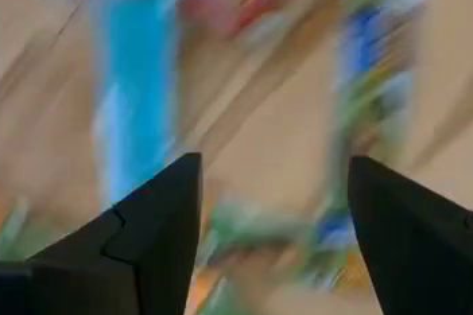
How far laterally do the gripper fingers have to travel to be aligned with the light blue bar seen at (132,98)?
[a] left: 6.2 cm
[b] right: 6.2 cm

[a] left: 6.2 cm

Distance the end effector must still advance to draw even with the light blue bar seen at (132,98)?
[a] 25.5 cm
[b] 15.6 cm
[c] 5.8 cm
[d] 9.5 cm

[d] 9.5 cm

